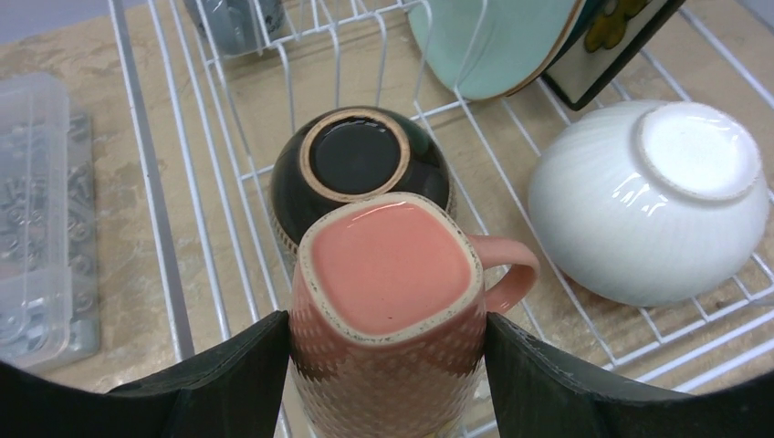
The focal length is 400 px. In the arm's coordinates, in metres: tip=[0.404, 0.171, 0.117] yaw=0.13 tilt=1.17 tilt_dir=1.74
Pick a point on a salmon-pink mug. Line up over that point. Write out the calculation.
Salmon-pink mug: pixel (393, 303)
Where the gripper would land: (387, 321)
Offset right in the image ≈ 0.006 m
Offset up in the image ≈ -0.003 m
Image right, in the arm's axes = (cos(yaw), sin(yaw)) = (cos(0.13), sin(0.13)) = (0.992, 0.130)
Image up, in the arm's axes = (-sin(yaw), cos(yaw)) = (-0.130, 0.992)
Move = offset right × image right + offset up × image up = 0.006 × (0.992, 0.130) + (-0.003) × (-0.130, 0.992) = (0.006, -0.002) m
Target = tip + move = (0.404, 0.171) + (0.006, -0.002) = (0.410, 0.169) m
Distance to move = √(0.006² + (-0.002)²) = 0.006 m
Lined up before the move (within 0.02 m)? 0.006 < 0.02, so yes
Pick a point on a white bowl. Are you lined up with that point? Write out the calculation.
White bowl: pixel (649, 191)
Where the gripper would land: (387, 321)
Offset right in the image ≈ 0.115 m
Offset up in the image ≈ 0.057 m
Image right, in the arm's axes = (cos(yaw), sin(yaw)) = (cos(0.13), sin(0.13)) = (0.992, 0.130)
Image up, in the arm's axes = (-sin(yaw), cos(yaw)) = (-0.130, 0.992)
Move = offset right × image right + offset up × image up = 0.115 × (0.992, 0.130) + 0.057 × (-0.130, 0.992) = (0.107, 0.071) m
Target = tip + move = (0.404, 0.171) + (0.107, 0.071) = (0.511, 0.242) m
Distance to move = √(0.107² + 0.071²) = 0.128 m
Lined up (within 0.02 m)? 0.128 ≥ 0.02, so no
